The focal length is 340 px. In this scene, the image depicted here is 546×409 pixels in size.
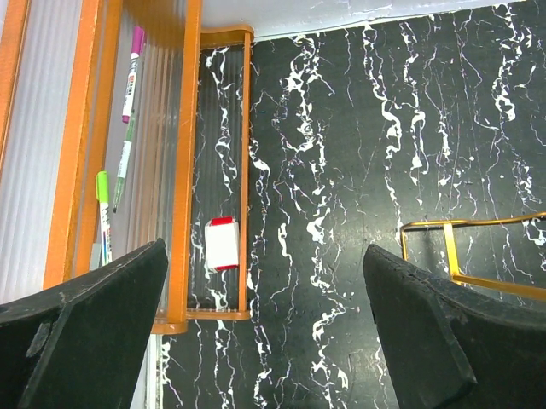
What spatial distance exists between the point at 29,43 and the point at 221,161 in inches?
11.77

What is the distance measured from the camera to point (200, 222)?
21.73 inches

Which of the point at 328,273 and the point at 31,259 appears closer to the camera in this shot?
the point at 31,259

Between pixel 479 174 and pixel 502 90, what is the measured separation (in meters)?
0.141

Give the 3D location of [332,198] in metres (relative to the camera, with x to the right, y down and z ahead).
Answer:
(0.103, -0.013, 0.526)

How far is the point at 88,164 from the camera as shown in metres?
0.429

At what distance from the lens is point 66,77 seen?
314 millimetres

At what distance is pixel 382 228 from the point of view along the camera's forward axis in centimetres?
50.6

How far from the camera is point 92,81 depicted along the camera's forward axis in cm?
29.8

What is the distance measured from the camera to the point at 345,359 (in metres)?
0.482

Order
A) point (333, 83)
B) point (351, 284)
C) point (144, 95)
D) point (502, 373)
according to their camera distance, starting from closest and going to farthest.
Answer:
point (502, 373) < point (144, 95) < point (351, 284) < point (333, 83)

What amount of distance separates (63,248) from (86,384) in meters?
0.211

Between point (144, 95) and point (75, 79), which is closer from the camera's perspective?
point (75, 79)

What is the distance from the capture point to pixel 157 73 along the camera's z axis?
0.453m

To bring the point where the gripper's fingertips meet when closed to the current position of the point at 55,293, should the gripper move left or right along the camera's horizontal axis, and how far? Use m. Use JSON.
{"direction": "left", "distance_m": 0.053}

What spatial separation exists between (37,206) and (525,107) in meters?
0.653

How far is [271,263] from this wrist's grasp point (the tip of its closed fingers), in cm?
38.1

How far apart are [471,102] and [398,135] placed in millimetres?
123

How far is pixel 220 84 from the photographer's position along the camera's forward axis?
1.937ft

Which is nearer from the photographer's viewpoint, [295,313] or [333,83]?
[295,313]

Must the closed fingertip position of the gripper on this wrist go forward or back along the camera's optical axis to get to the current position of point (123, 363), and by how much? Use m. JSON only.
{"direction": "back", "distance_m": 0.043}

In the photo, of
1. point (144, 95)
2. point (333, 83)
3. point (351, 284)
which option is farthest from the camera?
point (333, 83)

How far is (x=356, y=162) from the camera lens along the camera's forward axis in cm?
52.9

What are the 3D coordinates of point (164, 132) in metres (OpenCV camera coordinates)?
(-0.133, -0.096, 0.433)

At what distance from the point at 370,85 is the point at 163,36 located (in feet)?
1.079

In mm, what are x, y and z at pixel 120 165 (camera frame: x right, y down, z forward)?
(-183, -51, 418)

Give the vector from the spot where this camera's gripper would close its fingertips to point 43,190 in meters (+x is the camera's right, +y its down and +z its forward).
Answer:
(-0.204, -0.034, 0.155)
